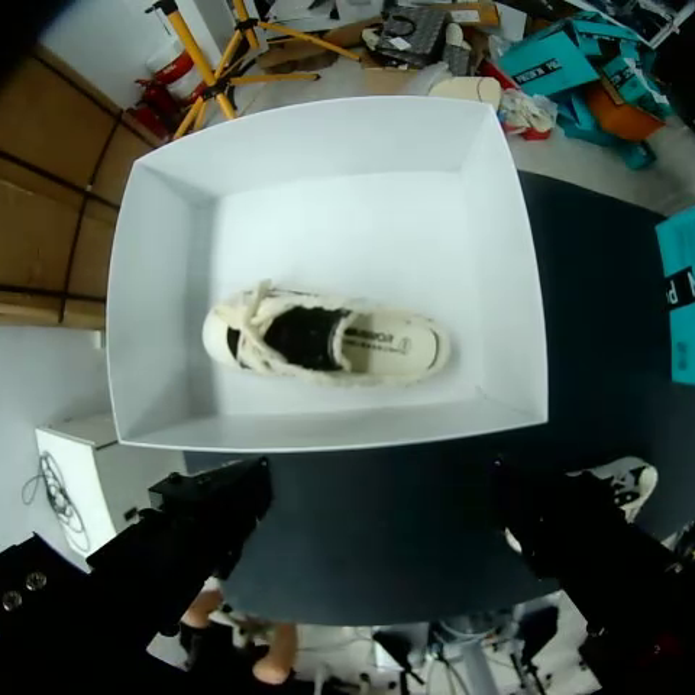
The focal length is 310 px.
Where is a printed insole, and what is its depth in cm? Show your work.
Location: (381, 343)
Endpoints: (387, 374), (394, 315)
Size in the image = √((394 − 387)² + (374 − 315)²) = 59 px
Physical size ≈ 6.1 cm
Distance from the camera = focal length × physical size / size in the image = 310 × 6.1 / 59 = 32.1 cm
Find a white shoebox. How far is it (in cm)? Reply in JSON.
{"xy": [378, 199], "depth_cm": 33.6}
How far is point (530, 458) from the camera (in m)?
0.347
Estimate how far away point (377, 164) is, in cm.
31.3
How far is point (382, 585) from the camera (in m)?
0.347
